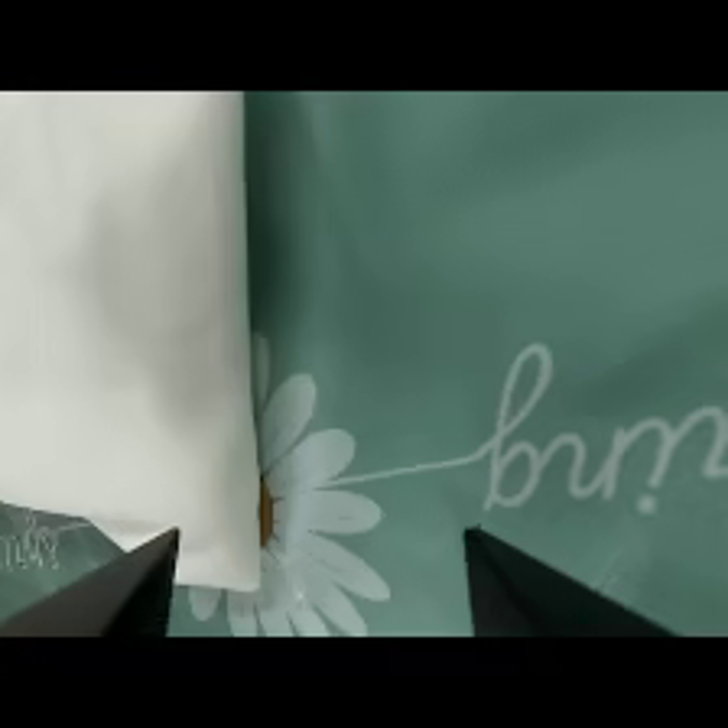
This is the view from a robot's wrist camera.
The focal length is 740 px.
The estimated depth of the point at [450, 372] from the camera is 19.2 cm.
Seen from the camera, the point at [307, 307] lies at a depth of 21.5 cm.
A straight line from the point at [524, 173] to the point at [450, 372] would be 5.2 cm long.
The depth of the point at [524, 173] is 16.4 cm.
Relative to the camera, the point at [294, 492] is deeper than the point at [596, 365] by 7.4 cm.
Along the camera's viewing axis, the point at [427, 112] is 17.3 cm out.
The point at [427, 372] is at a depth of 19.6 cm.
